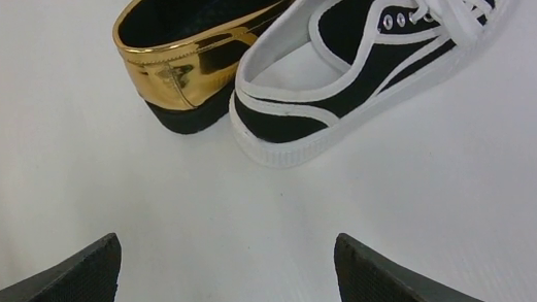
1. If the image were flipped so that left becomes right, which side of the gold loafer at (212, 30) would the sneaker at (387, 28) be on, left or right?
A: right
B: left
B
2. If a tape measure were stretched from the sneaker at (387, 28) to the gold loafer at (212, 30), which way would it unroll in the image, right or left?
A: left
B: right
A
